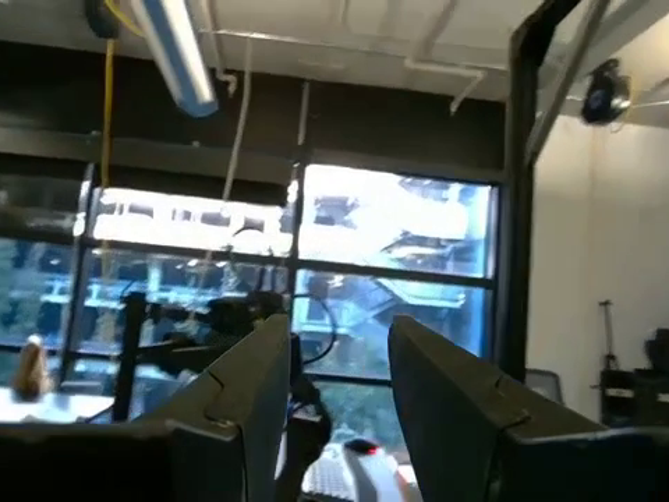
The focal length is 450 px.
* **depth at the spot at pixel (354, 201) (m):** 3.6
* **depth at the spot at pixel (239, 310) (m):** 0.6
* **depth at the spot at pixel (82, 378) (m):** 3.1
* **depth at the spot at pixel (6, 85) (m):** 3.2
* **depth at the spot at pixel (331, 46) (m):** 3.2
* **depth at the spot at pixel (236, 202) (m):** 3.4
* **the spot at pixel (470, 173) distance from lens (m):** 3.6
